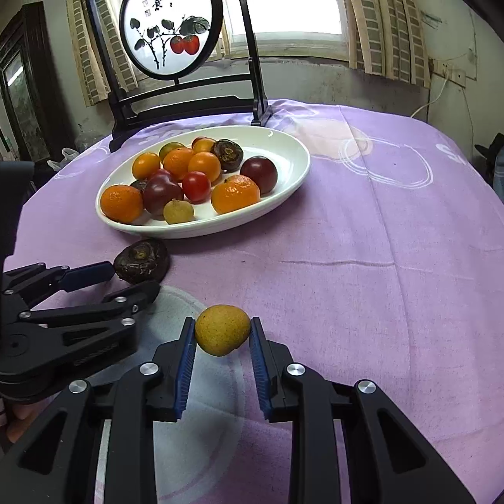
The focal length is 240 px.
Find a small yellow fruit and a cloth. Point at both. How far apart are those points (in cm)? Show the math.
Small yellow fruit: pixel (222, 330), depth ~ 10.6 cm
Cloth: pixel (377, 271), depth ~ 16.0 cm
Difference across the image ~ 12.4 cm
Depth difference = 16.0 - 10.6 = 5.4 cm
Distance = sqrt(difference across the image**2 + depth difference**2) = sqrt(12.4**2 + 5.4**2) = 13.5 cm
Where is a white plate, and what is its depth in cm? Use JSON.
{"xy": [206, 230], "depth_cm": 18.5}
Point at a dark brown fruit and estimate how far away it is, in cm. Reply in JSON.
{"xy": [142, 260], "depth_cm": 18.3}
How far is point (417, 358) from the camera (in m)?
0.109
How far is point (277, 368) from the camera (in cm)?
8.0
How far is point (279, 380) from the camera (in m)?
0.075
